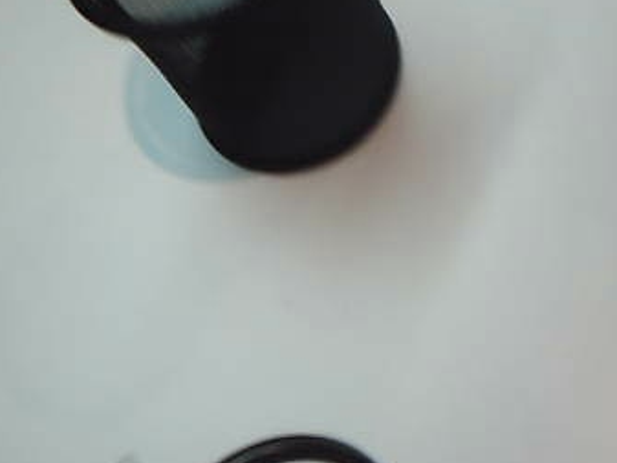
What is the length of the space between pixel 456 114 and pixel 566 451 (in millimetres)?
115

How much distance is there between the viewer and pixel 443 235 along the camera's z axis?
28.2 cm

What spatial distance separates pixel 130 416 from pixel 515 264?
0.141 metres

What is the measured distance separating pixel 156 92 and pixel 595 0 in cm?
16.8

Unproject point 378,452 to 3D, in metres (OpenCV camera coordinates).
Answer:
(0.021, 0.069, 0.266)

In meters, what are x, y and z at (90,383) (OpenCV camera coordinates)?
(-0.080, 0.056, 0.302)

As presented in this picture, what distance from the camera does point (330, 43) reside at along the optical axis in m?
0.304

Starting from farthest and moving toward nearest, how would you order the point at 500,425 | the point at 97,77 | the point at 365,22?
the point at 97,77 > the point at 365,22 > the point at 500,425

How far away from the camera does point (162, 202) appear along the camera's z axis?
0.318m

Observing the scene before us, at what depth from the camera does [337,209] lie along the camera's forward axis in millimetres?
296

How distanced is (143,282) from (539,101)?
15.5 cm

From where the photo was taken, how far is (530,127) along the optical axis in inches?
11.25

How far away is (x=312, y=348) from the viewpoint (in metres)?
0.282

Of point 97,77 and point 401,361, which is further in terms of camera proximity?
point 97,77

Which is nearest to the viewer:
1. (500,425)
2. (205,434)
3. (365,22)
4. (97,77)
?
(500,425)

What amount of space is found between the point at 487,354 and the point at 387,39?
0.120m

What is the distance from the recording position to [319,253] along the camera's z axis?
0.960ft

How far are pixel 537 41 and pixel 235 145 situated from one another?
4.43 inches

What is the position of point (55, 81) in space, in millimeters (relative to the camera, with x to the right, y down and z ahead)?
(-111, -66, 354)

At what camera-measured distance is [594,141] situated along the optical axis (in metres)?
0.278

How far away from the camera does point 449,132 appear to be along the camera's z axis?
293 millimetres

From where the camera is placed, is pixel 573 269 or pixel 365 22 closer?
pixel 573 269

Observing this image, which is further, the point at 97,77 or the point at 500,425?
the point at 97,77
